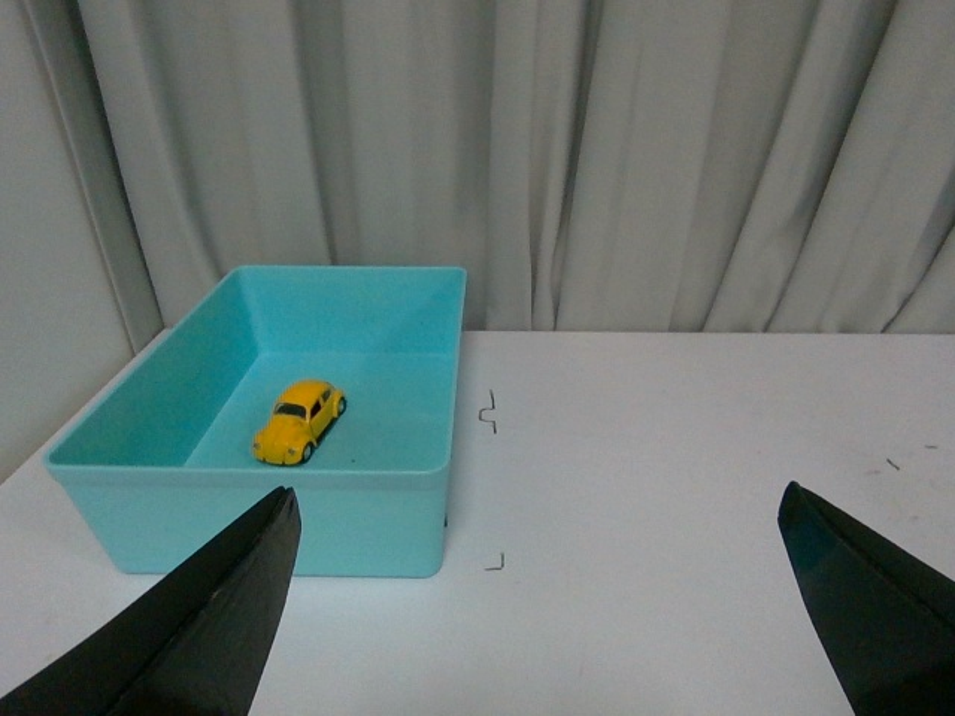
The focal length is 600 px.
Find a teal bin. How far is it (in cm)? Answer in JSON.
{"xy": [366, 525], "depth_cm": 35.8}
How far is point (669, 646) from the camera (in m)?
0.360
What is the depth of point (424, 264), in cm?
61.1
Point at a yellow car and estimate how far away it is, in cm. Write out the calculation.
Location: (300, 422)
Edge pixels: (275, 408), (320, 439)
Apparent size = √((320 - 275)² + (439 - 408)²) = 55 px
Physical size ≈ 4.5 cm
Depth = focal length × physical size / apparent size = 600 × 4.5 / 55 = 49.1 cm
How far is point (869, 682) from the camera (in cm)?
8.1
